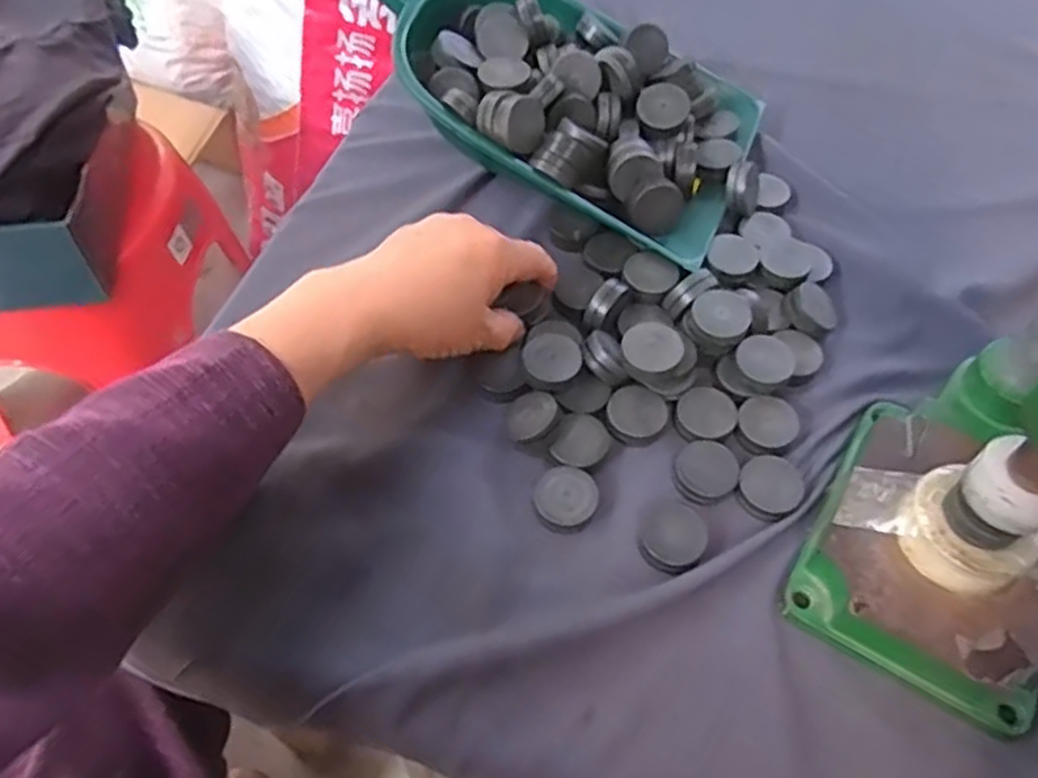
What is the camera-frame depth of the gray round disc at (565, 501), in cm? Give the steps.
Edges: (532, 497), (599, 497)
True size across the line of sight: about 3.5 cm
Apparent size = 599 - 532 = 67 px
Focal length: about 800 px
Distance from the camera = focal length * true size / apparent size = 800 * 3.5 / 67 = 41.8 cm
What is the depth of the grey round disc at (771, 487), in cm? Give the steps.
Edges: (737, 487), (805, 487)
True size across the line of sight: about 3.6 cm
Apparent size = 805 - 737 = 68 px
Distance from the camera = focal length * true size / apparent size = 800 * 3.6 / 68 = 42.4 cm
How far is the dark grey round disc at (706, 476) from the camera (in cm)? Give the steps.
Edges: (673, 472), (739, 472)
True size across the line of sight: about 3.5 cm
Apparent size = 739 - 673 = 66 px
Distance from the camera = focal length * true size / apparent size = 800 * 3.5 / 66 = 42.4 cm
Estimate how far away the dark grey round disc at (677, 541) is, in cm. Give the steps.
Edges: (674, 499), (674, 573)
True size across the line of sight: about 3.8 cm
Apparent size = 573 - 499 = 74 px
Distance from the camera = focal length * true size / apparent size = 800 * 3.8 / 74 = 41.1 cm
